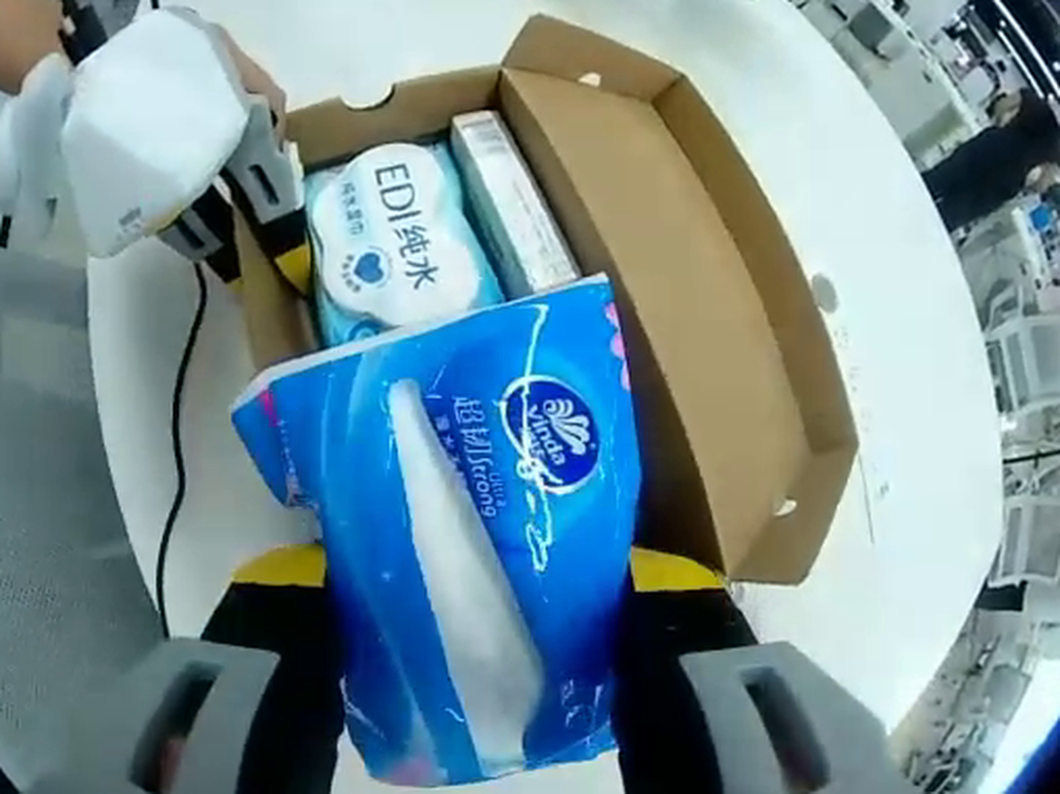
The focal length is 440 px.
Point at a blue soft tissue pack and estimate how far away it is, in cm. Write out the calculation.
Location: (396, 249)
Edges: (314, 256), (466, 218)
Size in pixels = √((466 − 314)² + (256 − 218)²) = 157 px
Physical size ≈ 7.7 cm
Depth = focal length × physical size / size in pixels = 440 × 7.7 / 157 = 21.6 cm
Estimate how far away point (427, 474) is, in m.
0.077
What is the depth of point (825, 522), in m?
0.153
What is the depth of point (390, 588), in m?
0.074
